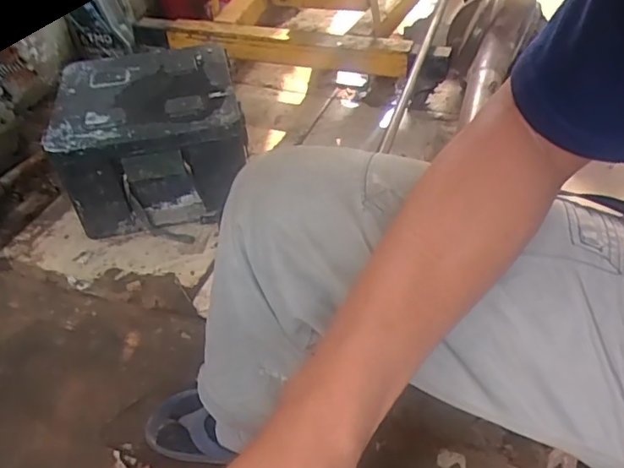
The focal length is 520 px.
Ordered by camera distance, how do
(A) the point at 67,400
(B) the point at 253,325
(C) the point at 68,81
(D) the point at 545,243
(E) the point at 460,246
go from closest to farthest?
(E) the point at 460,246
(D) the point at 545,243
(B) the point at 253,325
(A) the point at 67,400
(C) the point at 68,81

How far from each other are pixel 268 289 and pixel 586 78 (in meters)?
0.25

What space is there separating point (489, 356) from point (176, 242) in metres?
0.80

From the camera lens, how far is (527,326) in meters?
0.35

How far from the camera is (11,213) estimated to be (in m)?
1.10

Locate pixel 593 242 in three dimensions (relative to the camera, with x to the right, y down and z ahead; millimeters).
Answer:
(188, 6, 347)

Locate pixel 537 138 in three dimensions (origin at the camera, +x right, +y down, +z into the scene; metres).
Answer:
(0.130, -0.055, 0.299)

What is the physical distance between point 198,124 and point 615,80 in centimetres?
77.8

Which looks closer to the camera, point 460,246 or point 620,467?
point 460,246

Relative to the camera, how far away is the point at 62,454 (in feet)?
2.41

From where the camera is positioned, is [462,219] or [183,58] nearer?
[462,219]

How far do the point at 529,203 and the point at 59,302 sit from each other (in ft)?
2.76

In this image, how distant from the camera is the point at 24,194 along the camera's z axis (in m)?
1.13

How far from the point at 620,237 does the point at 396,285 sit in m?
0.18

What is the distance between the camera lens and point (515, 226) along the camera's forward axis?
0.30 metres

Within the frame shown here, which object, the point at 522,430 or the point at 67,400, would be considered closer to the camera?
the point at 522,430

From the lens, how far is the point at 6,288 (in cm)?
94.5

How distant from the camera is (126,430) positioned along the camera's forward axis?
0.76 m

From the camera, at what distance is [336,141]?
1289 millimetres

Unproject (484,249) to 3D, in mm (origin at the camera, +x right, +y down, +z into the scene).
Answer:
(98, 9, 294)

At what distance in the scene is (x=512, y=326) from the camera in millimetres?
355

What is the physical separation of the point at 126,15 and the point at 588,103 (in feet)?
4.26

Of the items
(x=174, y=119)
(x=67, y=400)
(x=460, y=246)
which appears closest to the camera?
(x=460, y=246)
